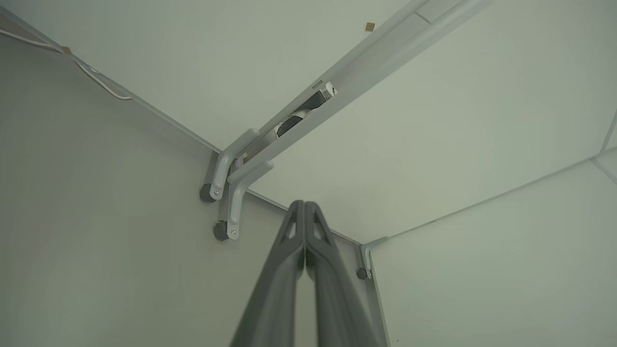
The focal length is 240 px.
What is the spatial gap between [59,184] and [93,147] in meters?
0.124

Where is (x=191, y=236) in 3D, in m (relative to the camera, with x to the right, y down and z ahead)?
(-0.318, 0.181, 0.638)

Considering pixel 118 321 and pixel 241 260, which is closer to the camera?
pixel 118 321

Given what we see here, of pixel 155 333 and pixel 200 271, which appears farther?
pixel 200 271

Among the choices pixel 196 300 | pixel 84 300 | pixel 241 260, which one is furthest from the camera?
pixel 241 260

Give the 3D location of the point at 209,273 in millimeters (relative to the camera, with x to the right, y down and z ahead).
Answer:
(-263, 277, 627)

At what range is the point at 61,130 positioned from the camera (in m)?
0.515

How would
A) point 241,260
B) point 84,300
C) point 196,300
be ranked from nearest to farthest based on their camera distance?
1. point 84,300
2. point 196,300
3. point 241,260

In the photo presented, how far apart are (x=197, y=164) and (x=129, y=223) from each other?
29.0 centimetres

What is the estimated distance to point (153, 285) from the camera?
0.510 meters

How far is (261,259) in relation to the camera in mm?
785

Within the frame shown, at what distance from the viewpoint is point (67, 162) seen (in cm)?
49.6

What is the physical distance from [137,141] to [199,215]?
27.2 centimetres

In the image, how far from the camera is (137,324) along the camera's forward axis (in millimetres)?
452

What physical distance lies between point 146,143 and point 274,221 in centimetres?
50.9

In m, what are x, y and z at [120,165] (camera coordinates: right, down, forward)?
(-0.479, -0.011, 0.588)

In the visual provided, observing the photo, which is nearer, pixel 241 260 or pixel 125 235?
pixel 125 235

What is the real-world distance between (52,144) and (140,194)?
206 mm

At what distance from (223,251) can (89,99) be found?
552mm

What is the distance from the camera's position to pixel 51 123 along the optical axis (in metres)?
0.505

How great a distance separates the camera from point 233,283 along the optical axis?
2.172 ft

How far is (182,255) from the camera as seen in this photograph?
23.33 inches

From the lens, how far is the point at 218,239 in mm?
697
